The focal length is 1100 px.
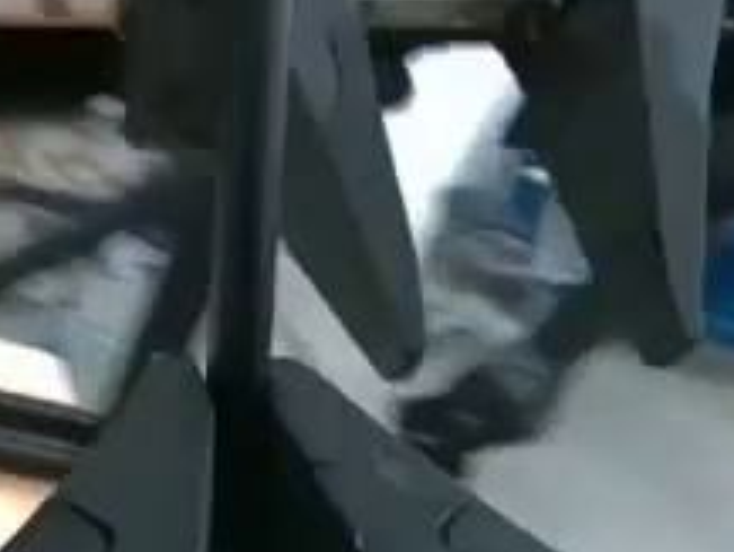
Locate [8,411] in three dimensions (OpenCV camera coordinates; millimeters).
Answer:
(-239, 91, 706)

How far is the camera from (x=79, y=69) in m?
0.205

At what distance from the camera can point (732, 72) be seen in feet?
0.857

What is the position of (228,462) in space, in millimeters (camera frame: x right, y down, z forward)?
(-12, 16, 94)

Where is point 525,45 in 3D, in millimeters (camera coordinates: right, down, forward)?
(32, -49, 241)

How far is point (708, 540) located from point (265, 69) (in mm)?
3504

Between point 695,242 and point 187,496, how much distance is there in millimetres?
147

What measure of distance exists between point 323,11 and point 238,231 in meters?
0.095

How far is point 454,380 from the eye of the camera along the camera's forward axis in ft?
2.660

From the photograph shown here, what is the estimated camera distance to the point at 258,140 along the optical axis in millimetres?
98

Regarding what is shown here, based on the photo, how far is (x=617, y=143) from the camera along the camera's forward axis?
0.210 meters

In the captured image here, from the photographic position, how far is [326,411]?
93 millimetres

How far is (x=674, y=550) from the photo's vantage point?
324.0 centimetres

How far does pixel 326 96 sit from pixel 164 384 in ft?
0.306

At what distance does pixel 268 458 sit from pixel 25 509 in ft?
2.037

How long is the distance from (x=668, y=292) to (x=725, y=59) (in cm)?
8.3

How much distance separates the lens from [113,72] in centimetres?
20.6

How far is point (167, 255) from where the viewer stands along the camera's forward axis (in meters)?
0.658
